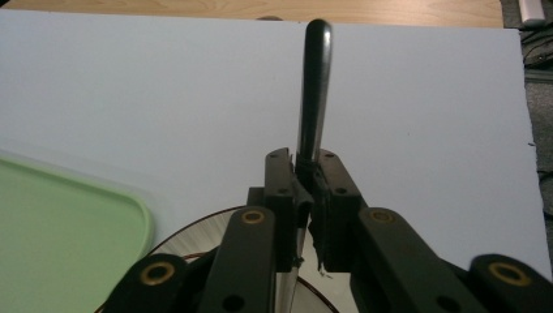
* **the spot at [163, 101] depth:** 27 cm
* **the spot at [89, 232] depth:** 21 cm
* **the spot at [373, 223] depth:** 7 cm
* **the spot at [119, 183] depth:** 23 cm
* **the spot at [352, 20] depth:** 32 cm
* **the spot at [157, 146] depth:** 24 cm
